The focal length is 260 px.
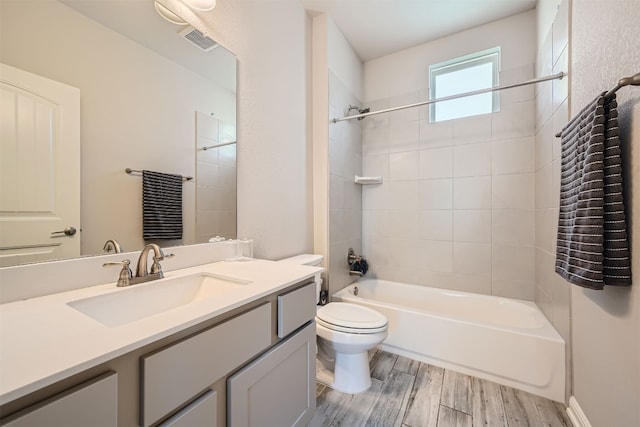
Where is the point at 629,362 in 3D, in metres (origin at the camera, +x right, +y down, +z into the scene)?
(1.09, 0.52, 0.91)

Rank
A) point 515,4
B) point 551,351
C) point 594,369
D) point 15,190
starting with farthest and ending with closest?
point 515,4
point 551,351
point 594,369
point 15,190

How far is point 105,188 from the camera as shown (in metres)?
0.96

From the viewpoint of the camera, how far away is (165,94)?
1158 mm

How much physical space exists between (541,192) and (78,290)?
8.82 ft

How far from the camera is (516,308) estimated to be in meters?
2.06

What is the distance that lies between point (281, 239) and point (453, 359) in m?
1.43

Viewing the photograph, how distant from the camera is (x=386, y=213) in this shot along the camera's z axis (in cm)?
269

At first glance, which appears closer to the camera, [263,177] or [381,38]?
[263,177]

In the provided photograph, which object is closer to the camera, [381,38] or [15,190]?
[15,190]

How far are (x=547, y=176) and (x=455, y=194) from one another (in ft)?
2.24

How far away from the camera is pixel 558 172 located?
1.56 m

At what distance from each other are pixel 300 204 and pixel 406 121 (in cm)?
144

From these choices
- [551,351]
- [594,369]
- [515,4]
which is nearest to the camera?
[594,369]

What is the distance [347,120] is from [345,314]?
169cm

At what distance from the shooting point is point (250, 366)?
83 cm

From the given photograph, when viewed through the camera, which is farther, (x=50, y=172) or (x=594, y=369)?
(x=594, y=369)

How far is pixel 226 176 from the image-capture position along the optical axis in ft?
4.76

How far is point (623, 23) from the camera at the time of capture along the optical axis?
0.93m

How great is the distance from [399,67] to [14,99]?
2792 mm

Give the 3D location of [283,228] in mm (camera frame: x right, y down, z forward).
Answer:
(-259, 106, 1842)

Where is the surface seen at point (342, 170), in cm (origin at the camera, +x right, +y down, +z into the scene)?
(21, -40, 239)

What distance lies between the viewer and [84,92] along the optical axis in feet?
2.97
